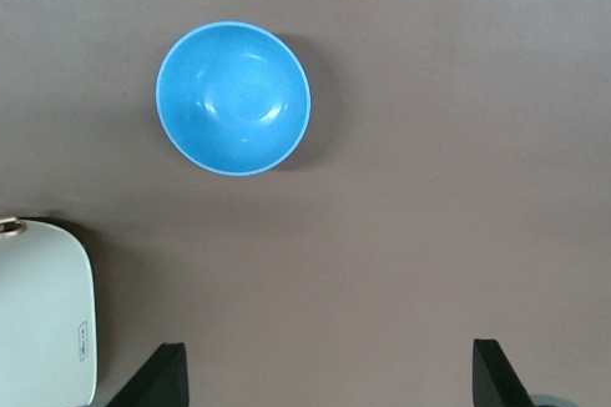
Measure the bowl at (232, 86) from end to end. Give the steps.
Real size: about 13.5 cm
Edge pixels: (233, 21), (233, 175)
Size in the image = 175 - 21 = 154 px
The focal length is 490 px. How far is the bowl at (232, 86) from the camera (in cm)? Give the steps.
Depth = focal length * real size / size in the image = 490 * 13.5 / 154 = 43.0 cm
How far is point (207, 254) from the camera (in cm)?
51.6
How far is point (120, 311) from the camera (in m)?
0.531
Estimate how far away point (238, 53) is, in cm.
45.1
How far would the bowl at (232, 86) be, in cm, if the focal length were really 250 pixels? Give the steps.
Depth = focal length * real size / size in the image = 250 * 13.5 / 154 = 21.9 cm
